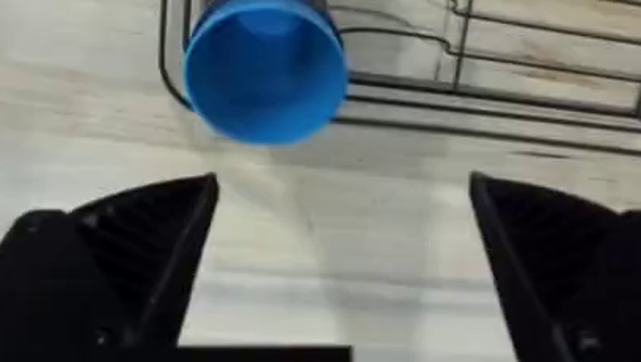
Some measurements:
<question>Point to the small bright blue plastic cup.</question>
<answer><266, 68></answer>
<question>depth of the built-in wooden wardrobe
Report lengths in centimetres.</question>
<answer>The camera can't see the built-in wooden wardrobe from here.</answer>
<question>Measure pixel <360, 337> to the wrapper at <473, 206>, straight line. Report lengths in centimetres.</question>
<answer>I don't see any wrapper in this image.</answer>
